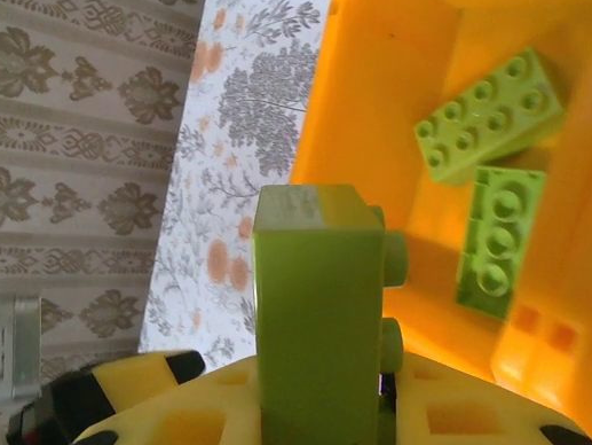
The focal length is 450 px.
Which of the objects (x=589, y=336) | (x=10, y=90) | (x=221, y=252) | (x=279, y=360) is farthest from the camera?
(x=10, y=90)

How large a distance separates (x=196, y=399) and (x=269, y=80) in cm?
32.6

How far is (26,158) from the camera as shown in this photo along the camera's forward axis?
0.49m

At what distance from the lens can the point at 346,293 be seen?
6.5 centimetres

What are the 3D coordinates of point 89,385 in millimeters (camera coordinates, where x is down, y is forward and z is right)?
(92, 261, -116)

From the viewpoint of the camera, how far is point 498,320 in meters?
0.19

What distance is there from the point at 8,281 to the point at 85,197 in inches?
4.79

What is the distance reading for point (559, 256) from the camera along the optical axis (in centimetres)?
11.0

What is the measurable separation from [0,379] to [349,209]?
0.581ft

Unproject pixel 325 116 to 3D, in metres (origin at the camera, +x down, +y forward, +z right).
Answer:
(-0.046, 0.192, 0.013)

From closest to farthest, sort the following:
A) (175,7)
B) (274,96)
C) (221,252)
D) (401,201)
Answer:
(401,201), (274,96), (221,252), (175,7)

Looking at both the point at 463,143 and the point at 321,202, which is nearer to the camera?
the point at 321,202

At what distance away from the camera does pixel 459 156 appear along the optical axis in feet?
0.64

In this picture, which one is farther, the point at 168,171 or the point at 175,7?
the point at 168,171

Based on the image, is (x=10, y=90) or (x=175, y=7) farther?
(x=175, y=7)

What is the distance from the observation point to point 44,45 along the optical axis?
0.47 metres

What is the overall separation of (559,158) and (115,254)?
556mm

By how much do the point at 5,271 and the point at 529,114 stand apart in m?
0.55

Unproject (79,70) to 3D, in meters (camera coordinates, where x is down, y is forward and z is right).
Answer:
(-0.165, 0.491, -0.235)

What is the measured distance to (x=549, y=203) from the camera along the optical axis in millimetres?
111

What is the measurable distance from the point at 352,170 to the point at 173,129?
1.370 ft

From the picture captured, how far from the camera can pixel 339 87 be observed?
7.50 inches

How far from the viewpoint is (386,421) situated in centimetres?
7.7
